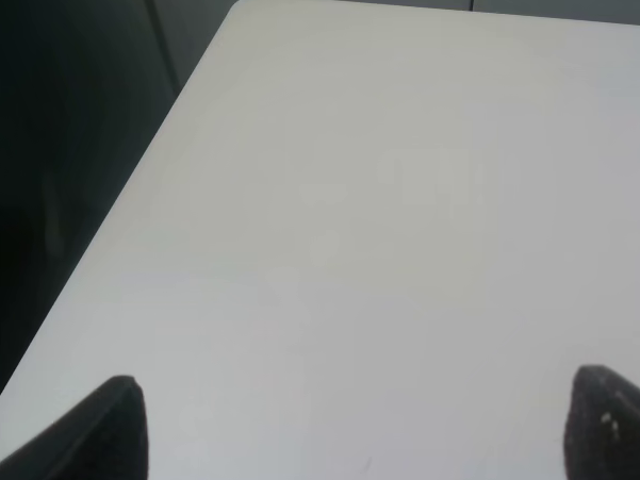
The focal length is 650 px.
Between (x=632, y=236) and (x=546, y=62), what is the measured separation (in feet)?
0.676

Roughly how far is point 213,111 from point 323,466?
33.1 cm

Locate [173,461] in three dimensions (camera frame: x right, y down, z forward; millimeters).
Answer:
(-83, 125, 372)

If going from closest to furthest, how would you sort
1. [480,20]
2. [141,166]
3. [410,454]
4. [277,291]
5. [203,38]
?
[410,454] < [277,291] < [141,166] < [480,20] < [203,38]

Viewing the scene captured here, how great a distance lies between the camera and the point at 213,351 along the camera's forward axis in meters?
0.417

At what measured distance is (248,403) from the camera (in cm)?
39.3

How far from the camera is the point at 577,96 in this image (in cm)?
56.1

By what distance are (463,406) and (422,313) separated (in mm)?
68

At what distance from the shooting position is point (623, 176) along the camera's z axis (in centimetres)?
50.0

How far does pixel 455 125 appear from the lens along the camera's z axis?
546 mm

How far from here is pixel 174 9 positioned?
88.2 cm

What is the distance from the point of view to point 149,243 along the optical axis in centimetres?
47.9

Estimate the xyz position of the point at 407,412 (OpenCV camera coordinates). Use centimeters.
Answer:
(5.2, 10.2, 38.5)

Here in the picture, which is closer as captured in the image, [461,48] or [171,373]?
[171,373]

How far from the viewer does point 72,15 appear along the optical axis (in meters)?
0.853

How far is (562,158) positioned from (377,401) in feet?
0.849

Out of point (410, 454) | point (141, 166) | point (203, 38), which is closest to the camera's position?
point (410, 454)

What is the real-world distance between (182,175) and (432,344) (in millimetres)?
244

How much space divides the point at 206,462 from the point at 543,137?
1.186ft

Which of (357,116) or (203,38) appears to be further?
(203,38)

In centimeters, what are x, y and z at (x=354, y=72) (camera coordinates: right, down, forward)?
(3.2, -15.5, 59.8)

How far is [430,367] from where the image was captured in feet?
1.324

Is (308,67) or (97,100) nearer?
(308,67)
